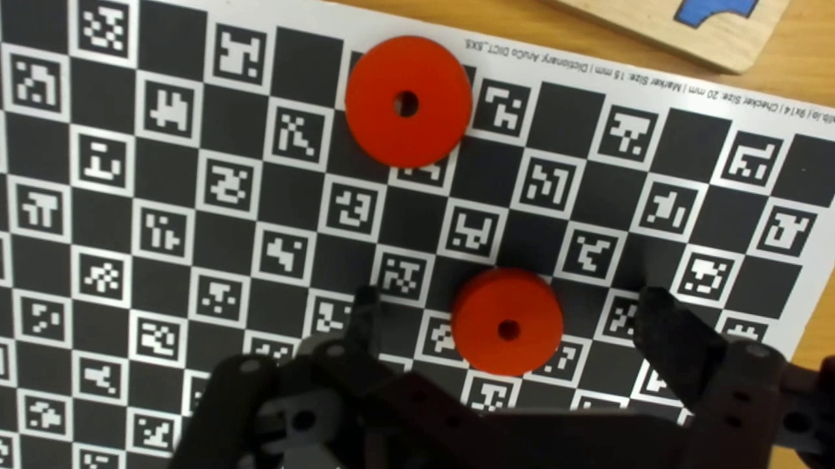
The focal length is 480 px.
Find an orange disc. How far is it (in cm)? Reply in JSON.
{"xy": [507, 305], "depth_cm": 15.0}
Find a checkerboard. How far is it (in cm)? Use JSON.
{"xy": [226, 241], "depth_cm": 16.0}
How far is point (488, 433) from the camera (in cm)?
8.0
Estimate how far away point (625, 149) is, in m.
0.150
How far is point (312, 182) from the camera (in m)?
0.154
